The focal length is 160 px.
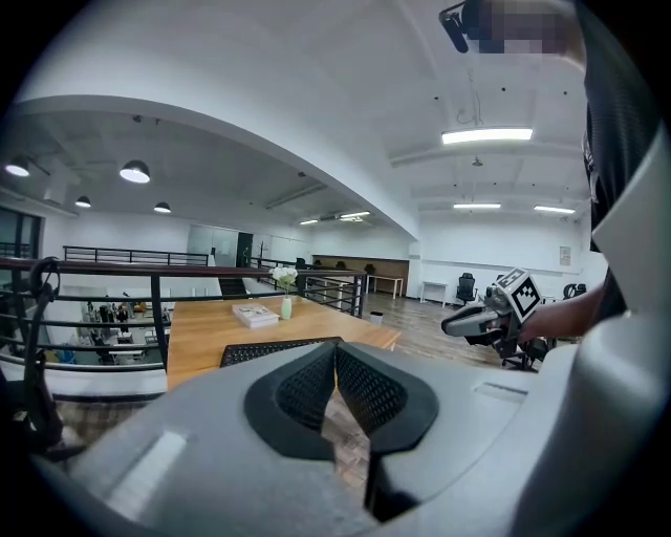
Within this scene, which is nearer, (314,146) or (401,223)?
(314,146)

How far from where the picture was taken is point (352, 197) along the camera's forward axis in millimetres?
2421

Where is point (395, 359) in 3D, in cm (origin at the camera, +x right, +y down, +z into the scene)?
(3.1, 4.8, 7.2)

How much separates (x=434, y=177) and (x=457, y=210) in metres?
1.899

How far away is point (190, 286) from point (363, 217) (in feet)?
21.323

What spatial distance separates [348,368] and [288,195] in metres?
6.201

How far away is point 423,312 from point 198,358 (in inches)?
182.44

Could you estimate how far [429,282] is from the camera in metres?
4.830

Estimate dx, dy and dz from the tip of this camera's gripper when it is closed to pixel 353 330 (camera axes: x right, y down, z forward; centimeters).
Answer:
(9.1, 30.1, 72.1)

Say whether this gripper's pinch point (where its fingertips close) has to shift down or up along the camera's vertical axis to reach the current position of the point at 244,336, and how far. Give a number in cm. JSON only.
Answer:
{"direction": "down", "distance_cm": 25.3}

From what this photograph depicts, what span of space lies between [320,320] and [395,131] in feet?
10.795

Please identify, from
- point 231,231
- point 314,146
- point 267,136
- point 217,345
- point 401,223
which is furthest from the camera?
point 231,231

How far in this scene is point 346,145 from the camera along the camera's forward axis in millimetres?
2028

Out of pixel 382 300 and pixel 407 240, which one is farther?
pixel 407 240

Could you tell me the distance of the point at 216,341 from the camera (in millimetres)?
515

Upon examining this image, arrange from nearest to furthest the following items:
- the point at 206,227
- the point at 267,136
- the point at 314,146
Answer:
1. the point at 267,136
2. the point at 314,146
3. the point at 206,227

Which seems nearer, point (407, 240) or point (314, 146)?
point (314, 146)

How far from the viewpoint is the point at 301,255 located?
6868 millimetres

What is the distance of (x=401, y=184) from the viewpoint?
373.1 cm

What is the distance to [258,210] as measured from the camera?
6234mm

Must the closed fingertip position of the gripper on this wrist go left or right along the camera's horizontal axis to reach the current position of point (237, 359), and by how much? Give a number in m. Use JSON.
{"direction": "left", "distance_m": 0.325}

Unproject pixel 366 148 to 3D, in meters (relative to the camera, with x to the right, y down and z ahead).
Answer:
(0.543, -2.106, 2.408)

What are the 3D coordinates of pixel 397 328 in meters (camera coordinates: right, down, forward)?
(1.187, 1.194, 2.805)

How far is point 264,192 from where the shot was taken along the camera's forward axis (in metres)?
5.211

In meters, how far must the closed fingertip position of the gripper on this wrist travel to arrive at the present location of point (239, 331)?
0.734

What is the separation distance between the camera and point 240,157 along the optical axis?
317.3cm

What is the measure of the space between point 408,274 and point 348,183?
4421 millimetres
